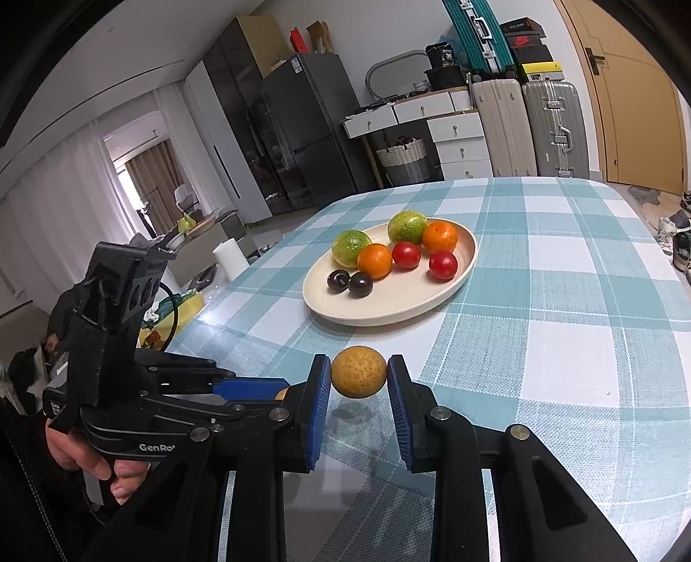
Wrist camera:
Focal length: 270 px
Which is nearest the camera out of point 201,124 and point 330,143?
Point 330,143 is closest.
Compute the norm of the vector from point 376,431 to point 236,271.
Estimated: 644 mm.
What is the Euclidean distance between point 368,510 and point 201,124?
Straight line: 3752 mm.
